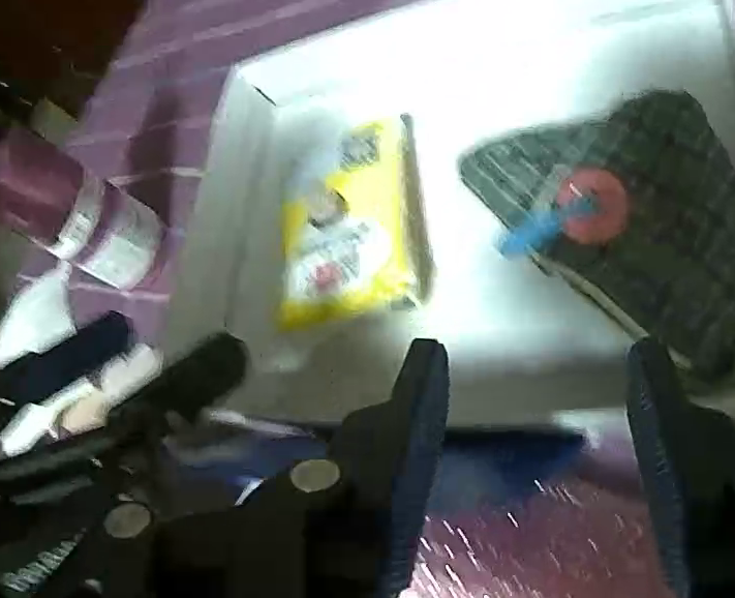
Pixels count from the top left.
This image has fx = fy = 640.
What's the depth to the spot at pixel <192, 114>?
Looking through the camera, the spot at pixel <192, 114> is about 43.9cm away.
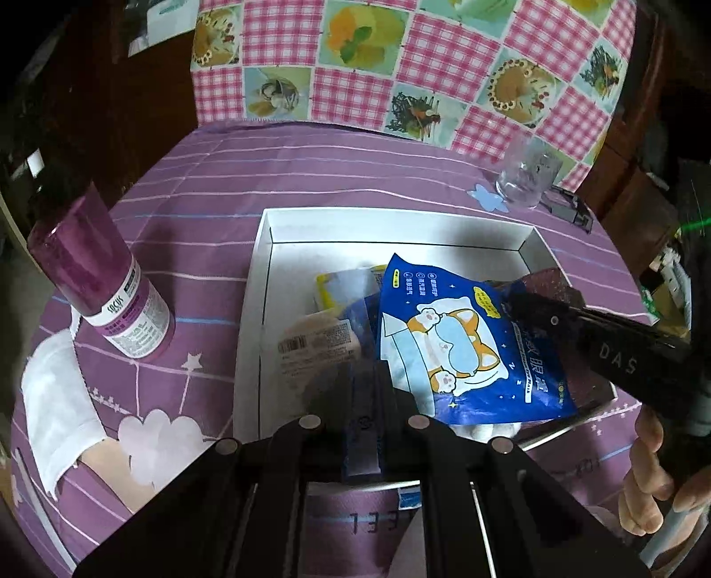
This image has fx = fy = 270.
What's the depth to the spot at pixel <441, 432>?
Looking through the camera, the spot at pixel <441, 432> is about 7.3cm away.
